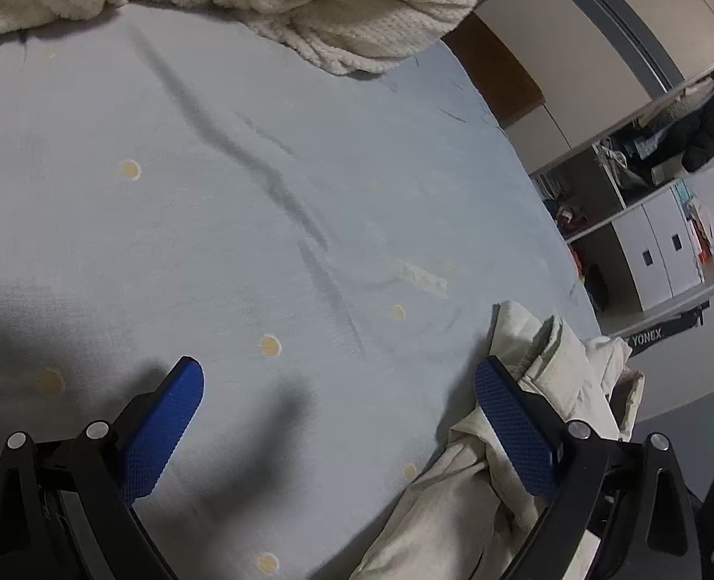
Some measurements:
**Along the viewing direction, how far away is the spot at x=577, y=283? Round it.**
approx. 0.85 meters

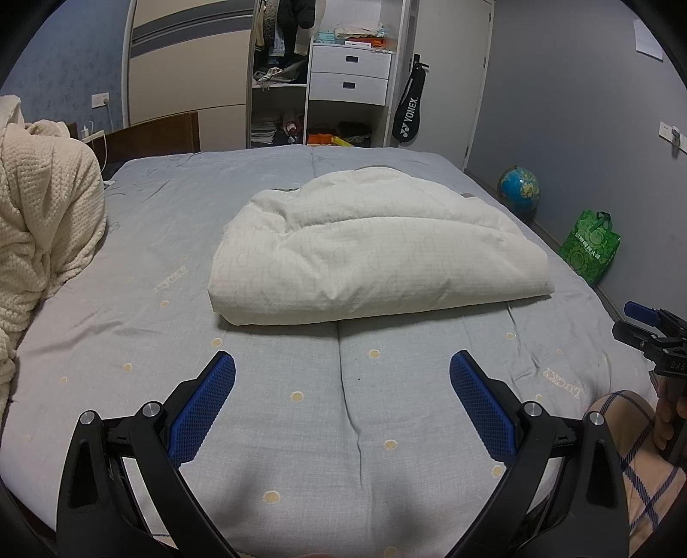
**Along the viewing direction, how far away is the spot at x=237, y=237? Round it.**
approx. 0.31 meters

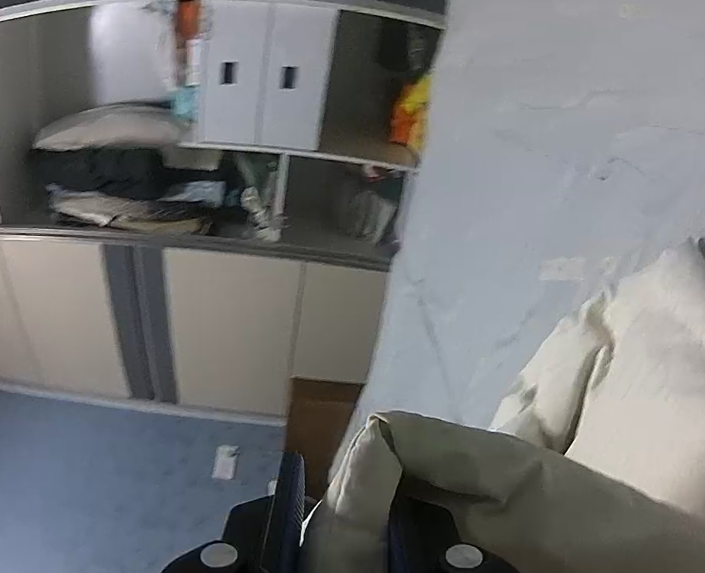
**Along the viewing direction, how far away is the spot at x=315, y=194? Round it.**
approx. 1.87 meters

